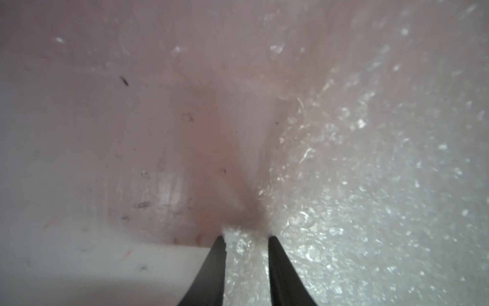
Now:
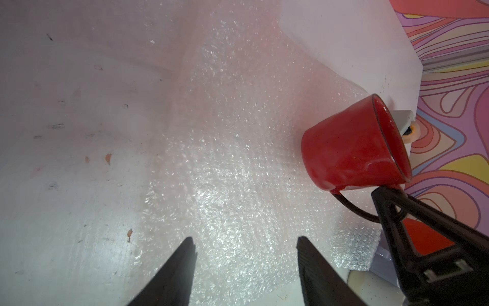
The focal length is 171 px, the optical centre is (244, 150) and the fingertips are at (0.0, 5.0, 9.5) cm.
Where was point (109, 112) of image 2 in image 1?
[201, 181]
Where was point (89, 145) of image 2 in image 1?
[178, 225]
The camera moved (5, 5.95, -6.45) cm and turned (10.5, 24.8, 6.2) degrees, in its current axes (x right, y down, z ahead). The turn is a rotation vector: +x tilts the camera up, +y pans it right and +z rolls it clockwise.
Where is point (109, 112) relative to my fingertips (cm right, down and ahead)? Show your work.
Match in image 1: (201, 181)
Lens distortion: small
Corrected for the turn = (201, 181) rotated by (-10.5, -24.8, -6.2) degrees = (107, 239)
Shift in y = 239 − 112 = 127 px
Pixels from centre = 239 − 150 = 89 px
Depth = (focal length × move down − pixels from centre × move ahead) ÷ shift = (171 × 5.95 − 89 × (-6.45)) ÷ 127 = (1017.45 − (-574.05)) ÷ 127 = 1591.5 ÷ 127 = 12.5 cm
Right of the camera ≈ -9.9 cm
Down from the camera ≈ -2.6 cm
Offset = (right, down, depth) − fingertips = (-9.9, -2.6, 12.5) − (0.0, 5.0, 9.5) = (-9.9, -7.6, 3.0) cm
Between the fingers? no
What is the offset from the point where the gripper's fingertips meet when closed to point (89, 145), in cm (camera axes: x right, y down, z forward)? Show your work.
Match in image 1: (178, 225)
Lens distortion: small
Corrected for the turn = (178, 225) rotated by (-10.5, -24.8, -6.2) degrees = (65, 319)
Shift in y = 319 − 145 = 174 px
Pixels from centre = 319 − 150 = 169 px
Depth = (focal length × move down − pixels from centre × move ahead) ÷ shift = (171 × 5.95 − 169 × (-6.45)) ÷ 174 = (1017.45 − (-1090.05)) ÷ 174 = 2107.5 ÷ 174 = 12.1 cm
Right of the camera = (x − centre x) × depth ÷ focal length = (89 − 244) × 12.1 ÷ 171 = -11.0 cm
Down from the camera = (y − centre y) × depth ÷ focal length = (145 − 150) × 12.1 ÷ 171 = -0.4 cm
Offset = (right, down, depth) − fingertips = (-11.0, -0.4, 12.1) − (0.0, 5.0, 9.5) = (-11.0, -5.4, 2.6) cm
Between the fingers? no
